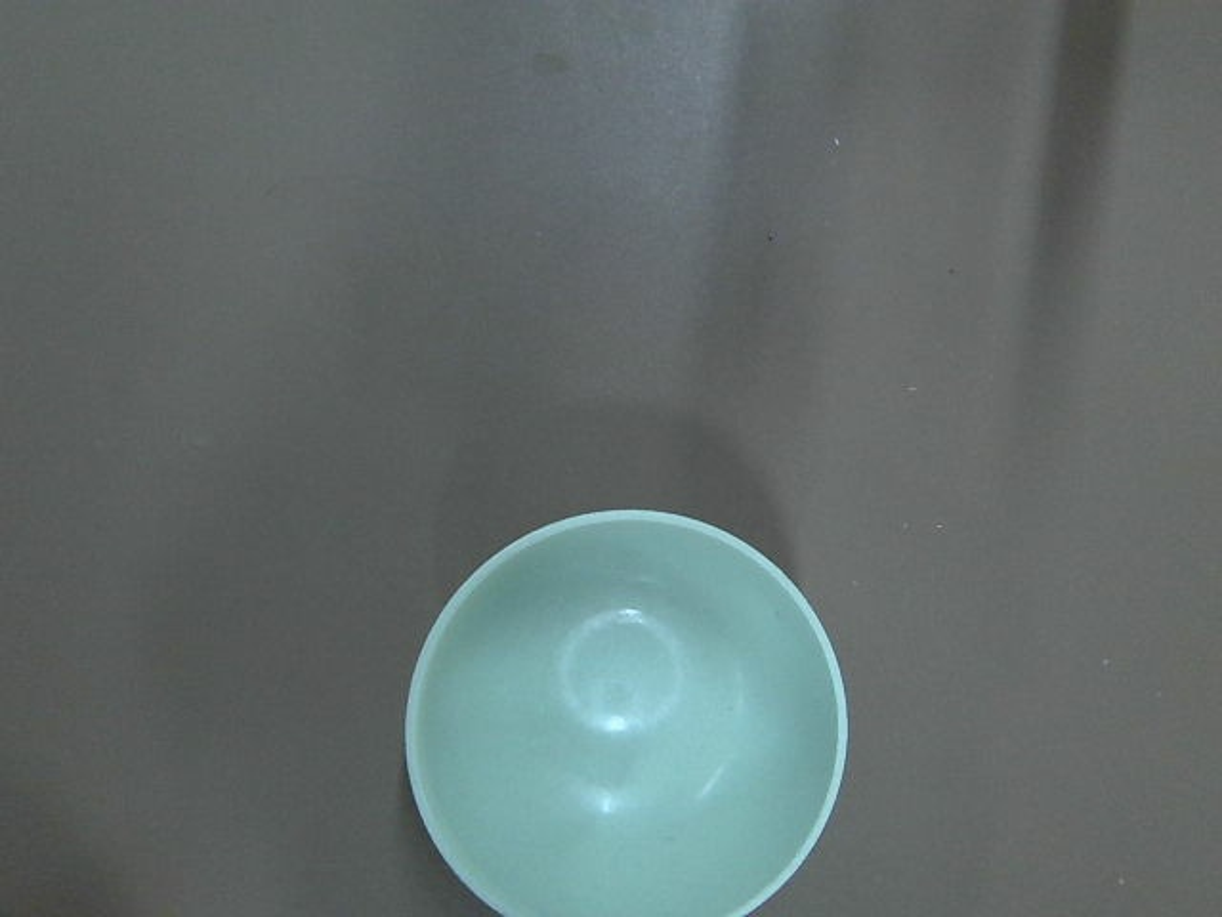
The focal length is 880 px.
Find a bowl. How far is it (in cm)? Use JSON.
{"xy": [625, 730], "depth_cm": 32.0}
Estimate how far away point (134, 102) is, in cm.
31.7
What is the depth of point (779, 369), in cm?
33.0
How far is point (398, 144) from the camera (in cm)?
32.2
